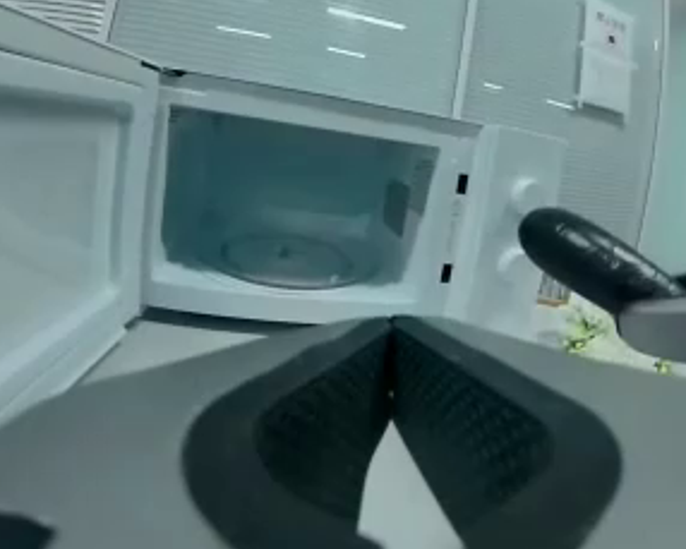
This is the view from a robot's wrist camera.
[request] camera to the point at (58, 32) distance pls
Options: 14.8 centimeters | 9.4 centimeters | 23.2 centimeters
[reply] 14.8 centimeters
[request] Verify: the point at (406, 228) has smaller depth from the camera than the point at (471, 17).
Options: Yes | No
[reply] Yes
[request] Please tell me the depth of the point at (425, 444) as seen from the camera.
Options: 19.8 centimeters | 5.4 centimeters | 37.8 centimeters | 10.3 centimeters
[reply] 10.3 centimeters
[request] The point at (202, 25): less than 50 centimeters from camera?
Options: Yes | No
[reply] No
[request] Work out how far the point at (377, 173) is from the camera's viewpoint.
Options: 59.8 centimeters | 128.5 centimeters | 275.8 centimeters
[reply] 59.8 centimeters
[request] What's the z-distance of the point at (56, 212) from the camera?
Options: 46.4 centimeters | 10.2 centimeters | 21.7 centimeters
[reply] 21.7 centimeters
[request] Judging from the image, how far is the point at (425, 444) from the point at (471, 17)?
Options: 54.9 centimeters | 81.6 centimeters | 180.3 centimeters | 121.3 centimeters
[reply] 121.3 centimeters
